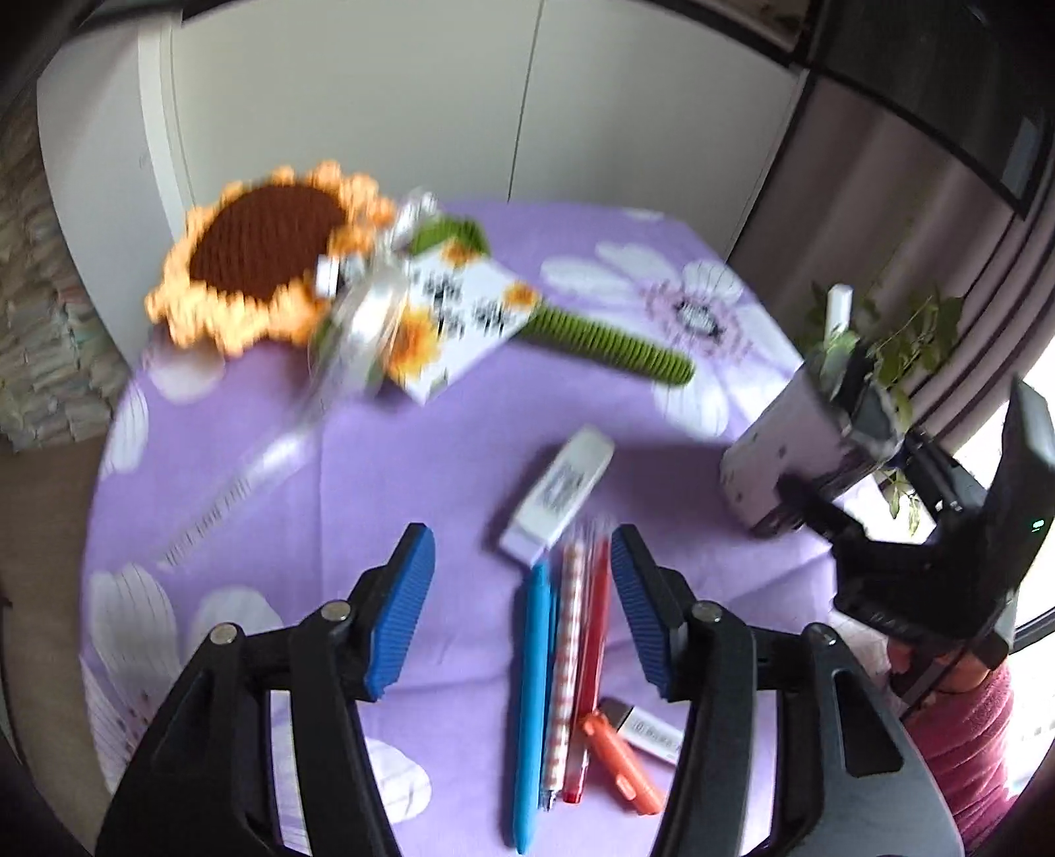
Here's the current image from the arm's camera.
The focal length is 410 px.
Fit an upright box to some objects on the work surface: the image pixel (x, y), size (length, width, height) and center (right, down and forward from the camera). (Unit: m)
white eraser: [555, 500], [0.075, 0.023, 0.017], [0.015, 0.034, 0.196] m

